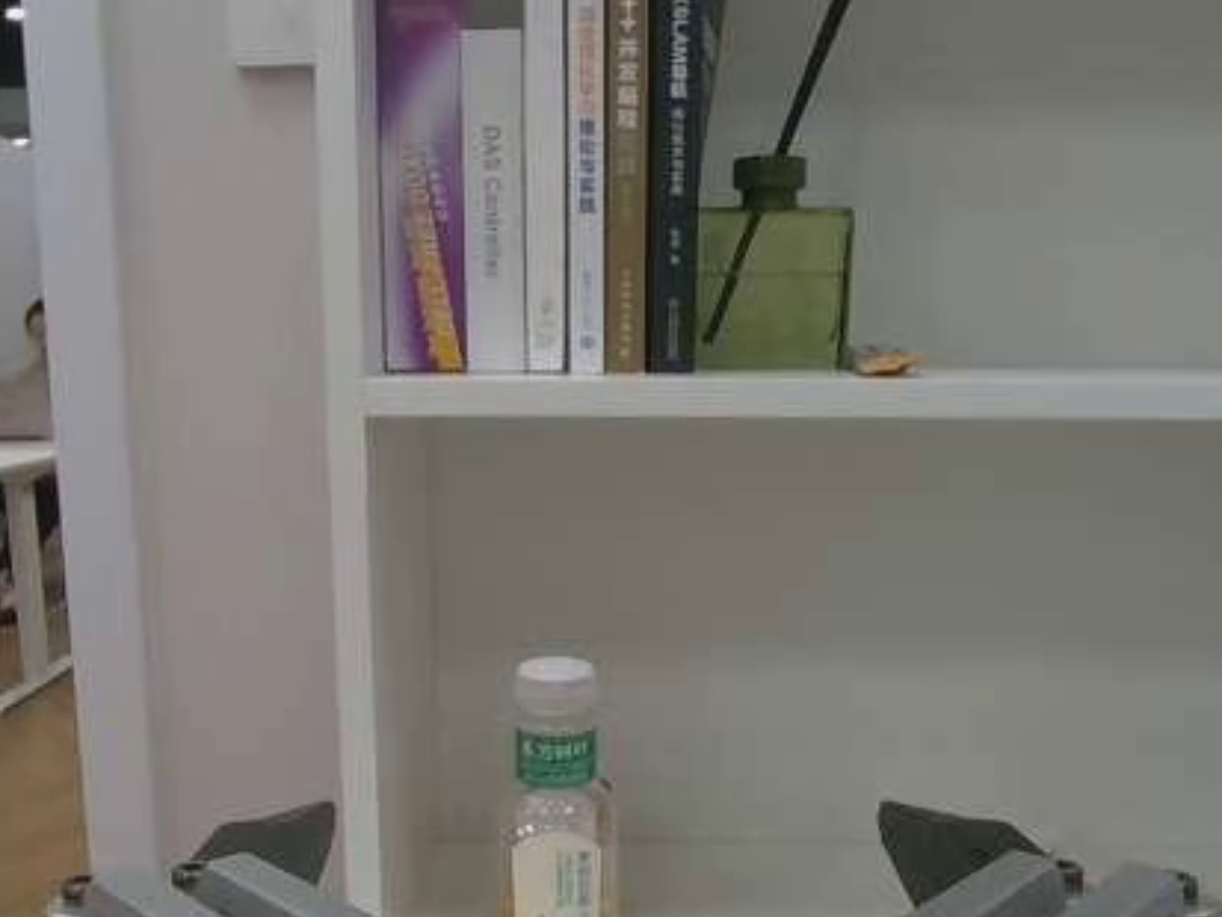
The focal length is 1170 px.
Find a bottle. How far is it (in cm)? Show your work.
Pixel: (560, 829)
Opposite edges: (517, 793), (608, 789)
Size in the image = sqrt((608 - 517)**2 + (793 - 789)**2) = 91 px
True size ~ 4.6 cm
Depth = focal length * true size / size in the image = 1170 * 4.6 / 91 = 59.1 cm
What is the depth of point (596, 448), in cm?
79.5
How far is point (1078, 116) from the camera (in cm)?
74.7
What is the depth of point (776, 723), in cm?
83.1
